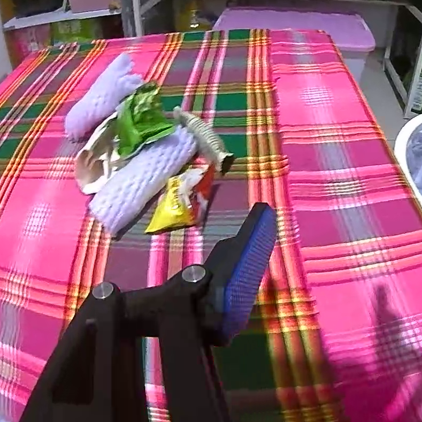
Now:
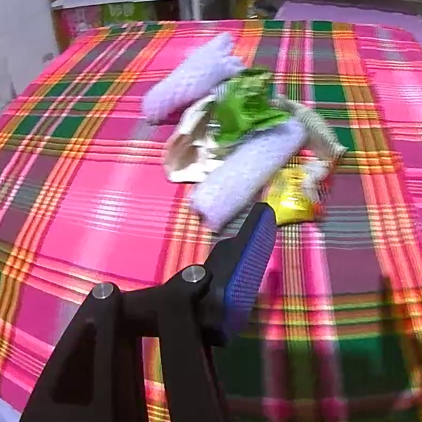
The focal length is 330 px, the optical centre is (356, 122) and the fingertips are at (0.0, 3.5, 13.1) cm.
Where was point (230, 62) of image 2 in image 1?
[128, 80]
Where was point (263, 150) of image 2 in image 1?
[151, 161]
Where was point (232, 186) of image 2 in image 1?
[122, 195]
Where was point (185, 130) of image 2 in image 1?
[88, 147]
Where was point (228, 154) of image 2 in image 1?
[123, 166]
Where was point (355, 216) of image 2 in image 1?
[235, 220]
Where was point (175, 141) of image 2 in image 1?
[81, 157]
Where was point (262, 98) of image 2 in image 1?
[155, 112]
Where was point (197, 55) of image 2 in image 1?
[103, 76]
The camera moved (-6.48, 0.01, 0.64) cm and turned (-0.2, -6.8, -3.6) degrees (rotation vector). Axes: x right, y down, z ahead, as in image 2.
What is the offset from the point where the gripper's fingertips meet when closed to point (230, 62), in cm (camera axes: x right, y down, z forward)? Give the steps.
Same point in image 1: (128, 80)
Lens distortion: too large to triangulate
Estimated depth ≈ 25.4 cm
Right of the camera ≈ -10.4 cm
Down from the camera ≈ -4.9 cm
Offset = (right, down, depth) - fingertips = (-10.4, -4.9, 25.4) - (0.0, 3.5, 13.1) = (-10.4, -8.4, 12.3) cm
Between the fingers? no
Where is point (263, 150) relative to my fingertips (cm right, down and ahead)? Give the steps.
Same point in image 1: (151, 161)
Lens distortion: too large to triangulate
Estimated depth ≈ 22.6 cm
Right of the camera ≈ -6.6 cm
Down from the camera ≈ 2.0 cm
Offset = (right, down, depth) - fingertips = (-6.6, 2.0, 22.6) - (0.0, 3.5, 13.1) = (-6.6, -1.5, 9.5) cm
Between the fingers? no
